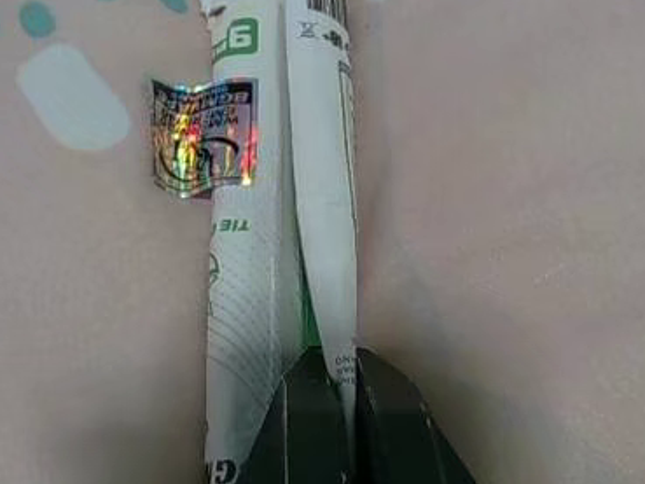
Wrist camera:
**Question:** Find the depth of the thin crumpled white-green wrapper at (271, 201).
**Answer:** about 11.0 centimetres

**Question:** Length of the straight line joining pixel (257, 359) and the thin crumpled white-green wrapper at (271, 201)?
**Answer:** about 2.5 centimetres

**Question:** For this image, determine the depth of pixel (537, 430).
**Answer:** about 10.1 centimetres

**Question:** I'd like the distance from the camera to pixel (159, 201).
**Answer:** about 11.8 centimetres

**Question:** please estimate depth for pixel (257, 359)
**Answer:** about 10.0 centimetres

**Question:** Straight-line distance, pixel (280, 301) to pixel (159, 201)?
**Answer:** about 3.0 centimetres

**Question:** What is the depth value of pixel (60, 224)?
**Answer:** about 11.3 centimetres

